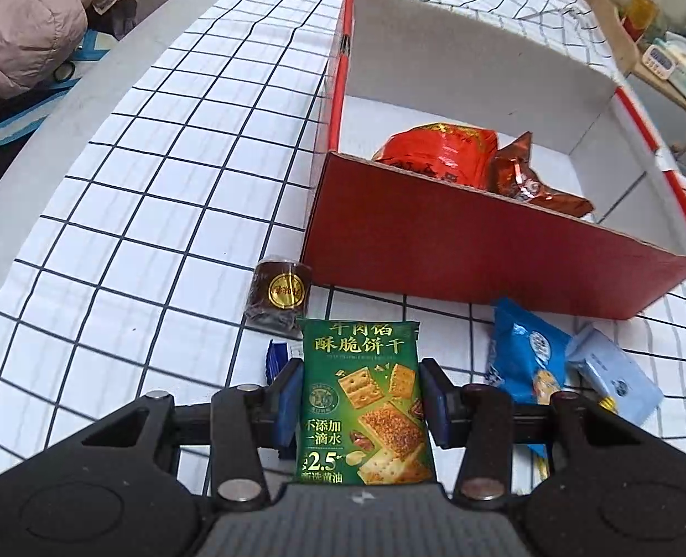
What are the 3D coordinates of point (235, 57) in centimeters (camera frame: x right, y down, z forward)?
(-10.9, -21.7, 35.9)

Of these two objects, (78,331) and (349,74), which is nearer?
(78,331)

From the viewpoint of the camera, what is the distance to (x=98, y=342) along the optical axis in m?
0.21

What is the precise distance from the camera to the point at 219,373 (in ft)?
0.70

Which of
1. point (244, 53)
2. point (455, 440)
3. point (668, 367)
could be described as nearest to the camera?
point (455, 440)

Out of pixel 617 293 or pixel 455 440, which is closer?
pixel 455 440

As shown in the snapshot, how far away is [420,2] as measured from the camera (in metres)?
0.28

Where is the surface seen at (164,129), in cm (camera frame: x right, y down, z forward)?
(-14.4, -11.8, 29.4)

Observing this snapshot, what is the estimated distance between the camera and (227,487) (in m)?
0.06

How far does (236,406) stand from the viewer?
0.300 ft

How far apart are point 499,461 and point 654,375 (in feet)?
1.04

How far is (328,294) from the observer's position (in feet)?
0.83

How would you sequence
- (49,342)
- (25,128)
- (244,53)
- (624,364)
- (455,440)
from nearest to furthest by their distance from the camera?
(455,440) < (49,342) < (624,364) < (244,53) < (25,128)

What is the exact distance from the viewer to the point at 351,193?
180 millimetres

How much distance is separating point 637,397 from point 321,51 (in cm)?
42.8

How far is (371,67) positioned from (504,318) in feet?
0.79

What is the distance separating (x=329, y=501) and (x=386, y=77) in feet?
1.16

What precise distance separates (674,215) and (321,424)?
304 mm

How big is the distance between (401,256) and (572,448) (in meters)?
0.16

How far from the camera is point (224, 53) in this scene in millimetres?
360

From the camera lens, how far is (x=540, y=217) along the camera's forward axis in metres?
0.18

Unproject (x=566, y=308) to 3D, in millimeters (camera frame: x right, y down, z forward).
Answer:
(163, 23, 272)

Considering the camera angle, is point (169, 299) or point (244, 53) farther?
point (244, 53)
